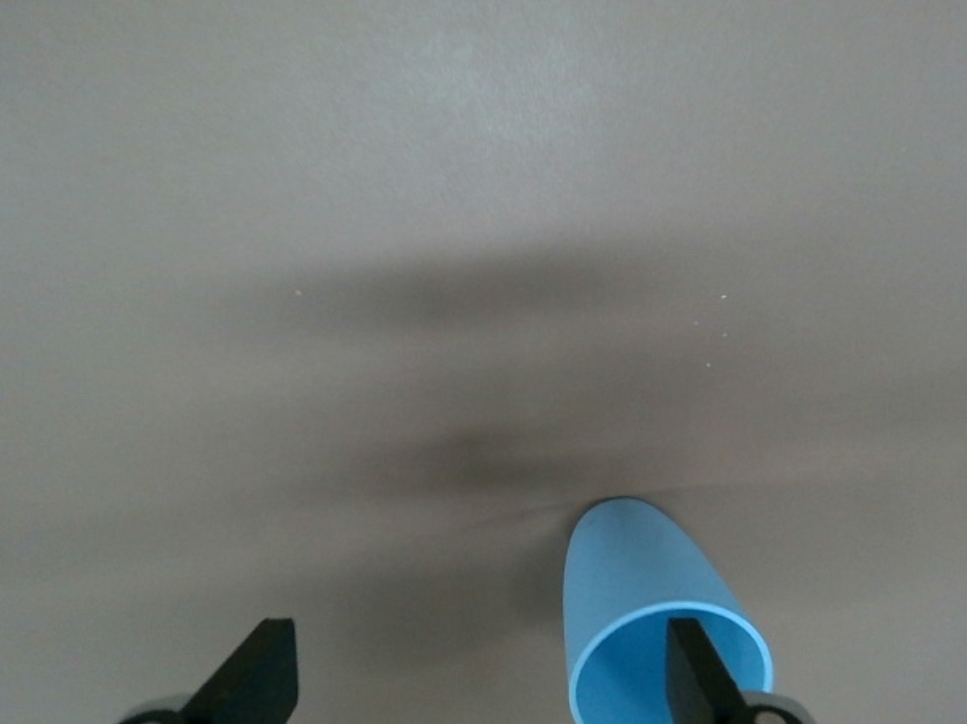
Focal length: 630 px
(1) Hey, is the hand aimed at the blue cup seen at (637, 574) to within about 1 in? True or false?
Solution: False.
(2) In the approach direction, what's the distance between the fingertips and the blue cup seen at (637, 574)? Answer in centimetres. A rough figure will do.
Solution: About 8 cm.
